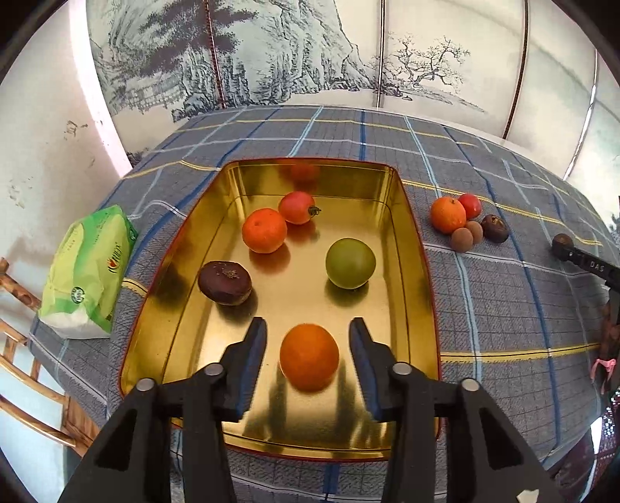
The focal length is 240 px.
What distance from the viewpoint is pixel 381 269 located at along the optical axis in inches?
7.81

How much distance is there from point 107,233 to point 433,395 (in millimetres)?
277

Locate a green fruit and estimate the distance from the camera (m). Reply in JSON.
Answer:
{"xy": [350, 263], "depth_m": 0.165}

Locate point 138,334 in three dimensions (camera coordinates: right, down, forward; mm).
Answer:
(-106, 44, 116)

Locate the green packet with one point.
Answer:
[87, 271]

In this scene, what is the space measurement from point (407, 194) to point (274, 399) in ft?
0.85

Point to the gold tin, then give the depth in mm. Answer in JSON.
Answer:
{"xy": [415, 248], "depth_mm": 160}

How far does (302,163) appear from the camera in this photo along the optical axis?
0.23m

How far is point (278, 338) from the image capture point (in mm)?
163

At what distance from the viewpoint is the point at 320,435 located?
0.398ft

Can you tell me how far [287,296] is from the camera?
0.607ft

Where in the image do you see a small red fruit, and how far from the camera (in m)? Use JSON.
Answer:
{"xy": [297, 207], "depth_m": 0.212}

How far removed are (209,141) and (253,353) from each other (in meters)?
0.44

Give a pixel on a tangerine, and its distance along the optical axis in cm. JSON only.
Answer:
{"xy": [264, 230], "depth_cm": 19.0}

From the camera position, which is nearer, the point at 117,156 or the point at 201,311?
the point at 201,311

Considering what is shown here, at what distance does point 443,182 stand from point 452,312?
20.5 cm

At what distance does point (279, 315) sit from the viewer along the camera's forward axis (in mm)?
175

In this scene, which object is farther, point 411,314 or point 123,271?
point 123,271

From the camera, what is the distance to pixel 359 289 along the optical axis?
187 millimetres

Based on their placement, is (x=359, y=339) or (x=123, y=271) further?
(x=123, y=271)

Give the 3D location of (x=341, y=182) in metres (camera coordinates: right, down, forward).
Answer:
(0.034, -0.085, 0.238)

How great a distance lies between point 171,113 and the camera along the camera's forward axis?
607 millimetres
